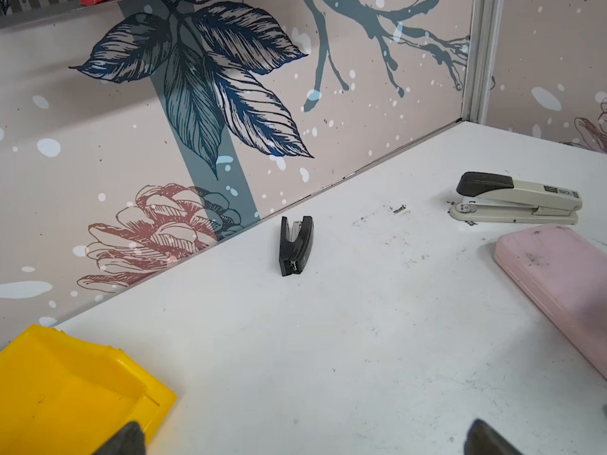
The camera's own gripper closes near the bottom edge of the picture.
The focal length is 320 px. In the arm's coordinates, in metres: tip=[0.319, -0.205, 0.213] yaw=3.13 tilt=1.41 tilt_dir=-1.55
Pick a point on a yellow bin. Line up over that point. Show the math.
Yellow bin: at (9, 435)
Going straight down, the gripper lands: below the picture
Offset right in the picture ≈ -0.339 m
Offset up in the picture ≈ 0.121 m
Picture right, in the arm's axes = (cos(yaw), sin(yaw)) = (cos(3.13), sin(3.13)) = (-1.000, 0.012)
Picture up, in the arm's axes = (-sin(yaw), cos(yaw)) = (-0.012, -1.000)
Move = offset right × picture right + offset up × picture up = -0.339 × (-1.000, 0.012) + 0.121 × (-0.012, -1.000) = (0.338, -0.125) m
Goal = tip + move = (0.319, -0.205) + (0.338, -0.125) = (0.657, -0.330) m
Distance to move = √(0.338² + (-0.125)²) = 0.360 m
Lined up to begin with (within 0.02 m)? 0.360 ≥ 0.02, so no
